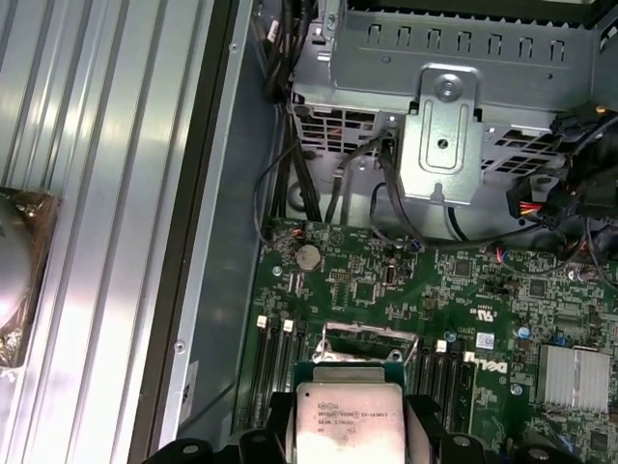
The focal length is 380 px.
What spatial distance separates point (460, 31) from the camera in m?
0.24

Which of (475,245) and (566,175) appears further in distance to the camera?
(475,245)

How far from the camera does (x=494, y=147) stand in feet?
0.88

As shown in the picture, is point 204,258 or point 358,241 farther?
point 358,241

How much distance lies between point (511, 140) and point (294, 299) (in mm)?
194

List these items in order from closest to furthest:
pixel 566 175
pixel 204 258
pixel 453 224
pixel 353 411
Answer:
1. pixel 353 411
2. pixel 204 258
3. pixel 566 175
4. pixel 453 224

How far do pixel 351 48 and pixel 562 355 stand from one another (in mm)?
265

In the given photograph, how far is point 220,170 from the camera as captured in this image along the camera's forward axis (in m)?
0.17

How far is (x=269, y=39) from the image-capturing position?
0.24m

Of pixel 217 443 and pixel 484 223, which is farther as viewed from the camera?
pixel 484 223

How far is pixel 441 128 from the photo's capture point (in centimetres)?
23.3

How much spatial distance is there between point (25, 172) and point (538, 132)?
1.434ft

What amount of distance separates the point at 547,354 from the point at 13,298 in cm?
44.1

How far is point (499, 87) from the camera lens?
0.769 ft

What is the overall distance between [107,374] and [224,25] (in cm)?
30.6

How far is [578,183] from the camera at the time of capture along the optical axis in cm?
22.1

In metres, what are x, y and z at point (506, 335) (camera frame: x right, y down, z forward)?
(0.152, 0.076, 0.292)

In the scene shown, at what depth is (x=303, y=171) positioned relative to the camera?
32.7 cm

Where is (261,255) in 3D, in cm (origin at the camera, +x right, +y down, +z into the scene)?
(-3.9, 1.5, 31.4)

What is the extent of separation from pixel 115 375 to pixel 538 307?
14.15 inches

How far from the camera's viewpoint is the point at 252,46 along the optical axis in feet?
0.70

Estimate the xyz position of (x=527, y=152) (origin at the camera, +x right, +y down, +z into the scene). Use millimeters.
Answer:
(155, -60, 269)

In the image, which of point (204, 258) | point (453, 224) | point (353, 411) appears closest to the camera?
point (353, 411)
